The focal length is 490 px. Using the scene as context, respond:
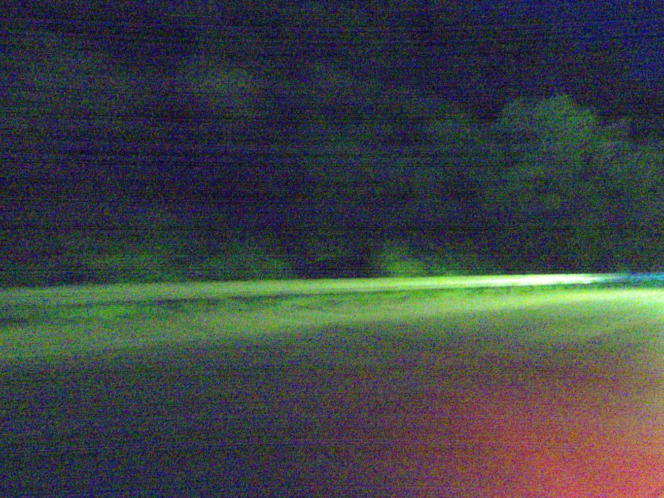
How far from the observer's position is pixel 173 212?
55.2ft

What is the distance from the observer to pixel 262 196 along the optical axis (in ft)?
65.4

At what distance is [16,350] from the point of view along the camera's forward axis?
760cm

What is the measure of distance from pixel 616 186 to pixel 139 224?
120 ft

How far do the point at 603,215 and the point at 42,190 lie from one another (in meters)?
31.4

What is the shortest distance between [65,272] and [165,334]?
5219mm

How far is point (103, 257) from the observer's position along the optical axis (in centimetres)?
1361

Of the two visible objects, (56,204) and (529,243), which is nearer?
(56,204)

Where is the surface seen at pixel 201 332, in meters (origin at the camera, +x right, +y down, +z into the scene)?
(-2.46, 1.53, 9.38)

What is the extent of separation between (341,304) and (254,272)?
349 cm

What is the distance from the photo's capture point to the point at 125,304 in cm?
1178

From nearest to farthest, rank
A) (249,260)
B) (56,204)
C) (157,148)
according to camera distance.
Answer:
(56,204), (249,260), (157,148)

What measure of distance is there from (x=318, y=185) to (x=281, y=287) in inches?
219

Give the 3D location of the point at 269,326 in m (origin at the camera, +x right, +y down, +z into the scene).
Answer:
(-1.31, 1.57, 10.29)

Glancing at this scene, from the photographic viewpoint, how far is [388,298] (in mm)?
17778

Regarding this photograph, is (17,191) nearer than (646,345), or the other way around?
(646,345)

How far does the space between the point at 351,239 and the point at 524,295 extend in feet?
26.5

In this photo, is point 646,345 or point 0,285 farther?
point 0,285

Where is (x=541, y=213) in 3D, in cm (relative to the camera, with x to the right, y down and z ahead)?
(1245, -205, 2867)

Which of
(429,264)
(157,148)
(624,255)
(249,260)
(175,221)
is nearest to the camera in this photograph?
(175,221)

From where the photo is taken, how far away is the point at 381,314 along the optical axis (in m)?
12.6

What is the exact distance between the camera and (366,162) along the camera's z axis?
20800 millimetres

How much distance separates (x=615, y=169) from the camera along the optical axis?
122ft
